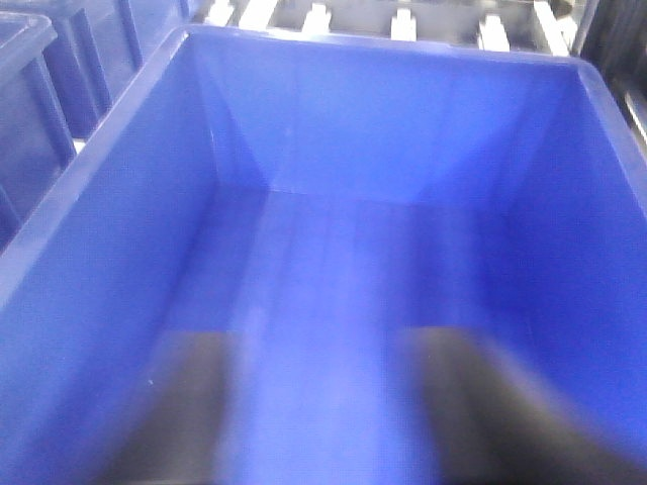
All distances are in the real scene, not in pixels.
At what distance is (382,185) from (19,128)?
0.331 meters

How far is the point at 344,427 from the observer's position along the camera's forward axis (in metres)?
0.358

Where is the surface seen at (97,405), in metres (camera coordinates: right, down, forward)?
(-0.143, 0.113, 0.319)

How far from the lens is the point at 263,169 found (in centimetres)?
51.4

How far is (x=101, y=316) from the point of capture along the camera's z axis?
316 mm

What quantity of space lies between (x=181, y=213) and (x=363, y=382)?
8.16 inches

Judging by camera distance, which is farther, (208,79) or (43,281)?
(208,79)

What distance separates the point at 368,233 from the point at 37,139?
1.029 feet

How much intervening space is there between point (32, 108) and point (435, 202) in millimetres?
385

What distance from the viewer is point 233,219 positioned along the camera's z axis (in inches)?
19.60

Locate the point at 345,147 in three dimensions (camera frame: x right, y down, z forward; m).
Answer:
(0.021, -0.079, 0.492)

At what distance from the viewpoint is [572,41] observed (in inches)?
28.62

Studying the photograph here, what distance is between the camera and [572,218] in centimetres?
38.1

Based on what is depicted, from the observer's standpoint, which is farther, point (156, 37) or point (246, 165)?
point (156, 37)

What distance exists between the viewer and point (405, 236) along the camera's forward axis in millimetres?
493

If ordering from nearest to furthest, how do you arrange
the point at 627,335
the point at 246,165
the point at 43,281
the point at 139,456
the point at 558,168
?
the point at 139,456 → the point at 43,281 → the point at 627,335 → the point at 558,168 → the point at 246,165

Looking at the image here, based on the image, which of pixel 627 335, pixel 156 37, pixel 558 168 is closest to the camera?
pixel 627 335

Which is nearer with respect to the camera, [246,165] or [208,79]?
[208,79]

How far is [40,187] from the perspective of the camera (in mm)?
465

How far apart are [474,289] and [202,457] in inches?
16.03

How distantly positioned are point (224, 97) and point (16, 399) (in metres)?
0.304

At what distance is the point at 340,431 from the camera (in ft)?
1.169

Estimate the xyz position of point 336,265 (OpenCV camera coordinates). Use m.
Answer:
(0.012, 0.036, 0.463)
